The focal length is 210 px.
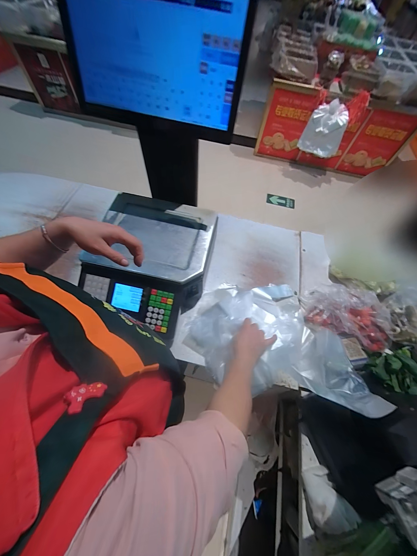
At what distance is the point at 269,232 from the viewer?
33.94 inches

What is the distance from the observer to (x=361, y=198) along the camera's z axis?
164.0 cm

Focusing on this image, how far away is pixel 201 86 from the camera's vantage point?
1.377 ft

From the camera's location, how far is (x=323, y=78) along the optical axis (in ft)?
5.171

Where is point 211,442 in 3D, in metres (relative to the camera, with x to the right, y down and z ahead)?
(0.004, 0.203, 0.260)

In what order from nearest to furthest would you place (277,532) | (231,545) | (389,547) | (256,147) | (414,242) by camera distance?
(389,547) < (277,532) < (231,545) < (414,242) < (256,147)

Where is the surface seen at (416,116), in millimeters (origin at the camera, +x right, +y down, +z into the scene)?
(1567, -1218, 1578)

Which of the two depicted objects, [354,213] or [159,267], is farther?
[354,213]

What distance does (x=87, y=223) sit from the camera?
0.369 metres

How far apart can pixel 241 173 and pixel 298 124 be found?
2.101 ft

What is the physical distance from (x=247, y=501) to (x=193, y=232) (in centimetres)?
123.5

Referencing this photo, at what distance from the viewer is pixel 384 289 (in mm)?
714

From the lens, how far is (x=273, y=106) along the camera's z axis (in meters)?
1.792

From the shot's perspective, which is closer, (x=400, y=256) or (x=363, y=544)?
(x=363, y=544)

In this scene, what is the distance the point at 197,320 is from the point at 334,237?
1.688 m

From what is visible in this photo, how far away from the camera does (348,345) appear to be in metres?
0.634

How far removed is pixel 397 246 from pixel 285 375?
4.858 feet

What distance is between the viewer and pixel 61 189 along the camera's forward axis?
88.0cm

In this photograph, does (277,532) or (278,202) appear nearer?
(277,532)

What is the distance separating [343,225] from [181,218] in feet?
5.393

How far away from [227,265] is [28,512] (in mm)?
722

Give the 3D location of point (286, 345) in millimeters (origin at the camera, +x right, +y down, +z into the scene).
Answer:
(217, 190, 585)

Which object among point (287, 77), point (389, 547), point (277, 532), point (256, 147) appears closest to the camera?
point (389, 547)
